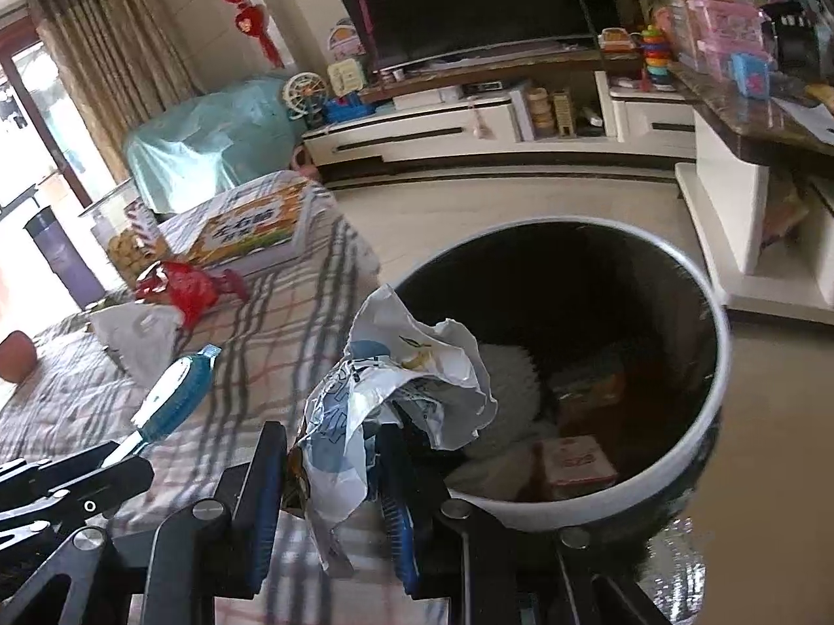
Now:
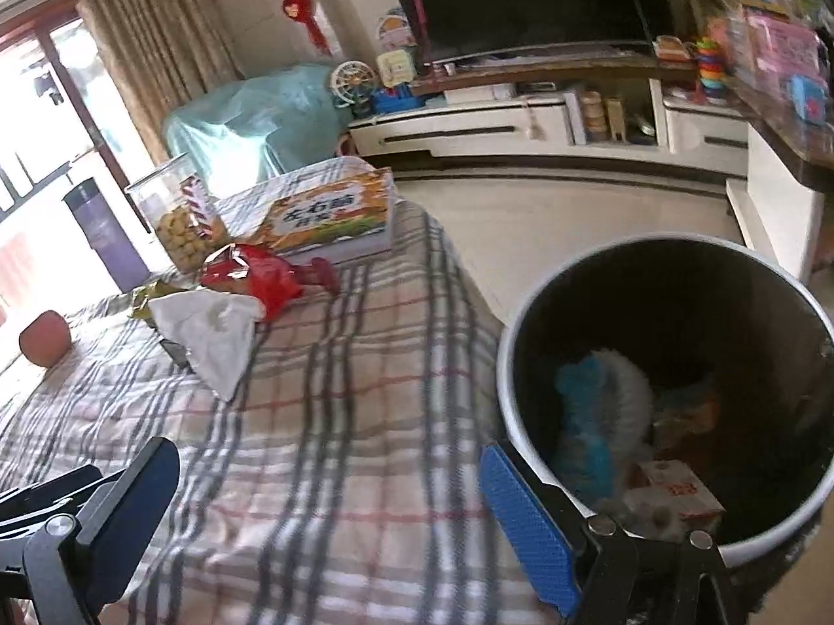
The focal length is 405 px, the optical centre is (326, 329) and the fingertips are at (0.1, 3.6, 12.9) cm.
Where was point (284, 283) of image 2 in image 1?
[202, 293]
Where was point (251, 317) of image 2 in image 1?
[172, 323]
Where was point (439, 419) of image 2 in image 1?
[303, 396]
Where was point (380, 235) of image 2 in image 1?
[287, 245]
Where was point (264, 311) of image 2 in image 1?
[183, 318]
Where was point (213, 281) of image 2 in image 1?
[145, 295]
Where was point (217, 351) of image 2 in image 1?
[144, 354]
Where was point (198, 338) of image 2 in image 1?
[127, 343]
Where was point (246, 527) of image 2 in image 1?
[160, 494]
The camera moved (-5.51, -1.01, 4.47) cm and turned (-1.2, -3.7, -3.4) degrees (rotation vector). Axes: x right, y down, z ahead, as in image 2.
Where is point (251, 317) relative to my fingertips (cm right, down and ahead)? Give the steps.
Same point in image 1: (172, 323)
Lens distortion: too large to triangulate
Estimated depth ≈ 28.8 cm
Right of the camera = (x − centre x) × depth / focal length = (251 − 326) × 28.8 / 405 = -5.3 cm
Down from the camera = (y − centre y) × depth / focal length = (317 − 329) × 28.8 / 405 = -0.9 cm
From the fingertips = (right, down, depth) − fingertips = (-5.3, -0.9, 28.8) − (0.1, 3.6, 12.9) = (-5.4, -4.5, 15.9) cm
Is that point where the fingertips would close? no
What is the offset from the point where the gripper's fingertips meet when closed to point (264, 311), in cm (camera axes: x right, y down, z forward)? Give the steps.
Same point in image 1: (183, 318)
Lens distortion: too large to triangulate
Estimated depth ≈ 29.7 cm
Right of the camera = (x − centre x) × depth / focal length = (264 − 326) × 29.7 / 405 = -4.5 cm
Down from the camera = (y − centre y) × depth / focal length = (311 − 329) × 29.7 / 405 = -1.3 cm
From the fingertips = (right, down, depth) − fingertips = (-4.5, -1.3, 29.7) − (0.1, 3.6, 12.9) = (-4.6, -4.9, 16.8) cm
Is that point where the fingertips would close? no
